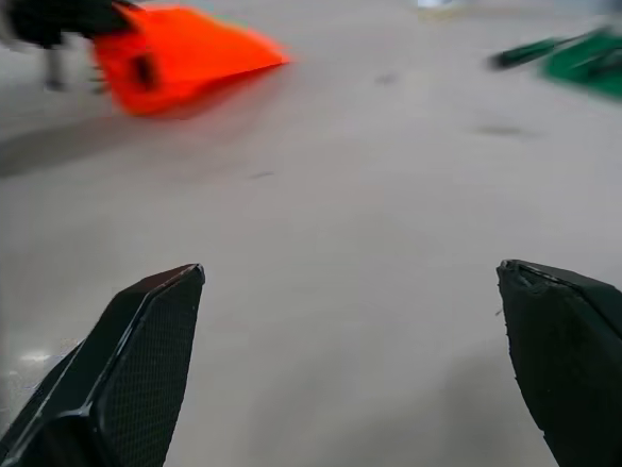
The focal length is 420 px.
distance camera the surface at (556, 322) 2.9 inches
When you look at this photo, can you tell me which of the two, the surface at (179, 318) or the surface at (105, 361), is positioned farther away from the camera that took it? The surface at (179, 318)
Guess how far the surface at (118, 409) is from the lens. 2.3 inches
distance camera the surface at (575, 346) 2.7 inches
Give me the range from the camera to the surface at (140, 431). 2.5 inches
How far away from the viewer does the surface at (157, 365) sit? 2.8 inches
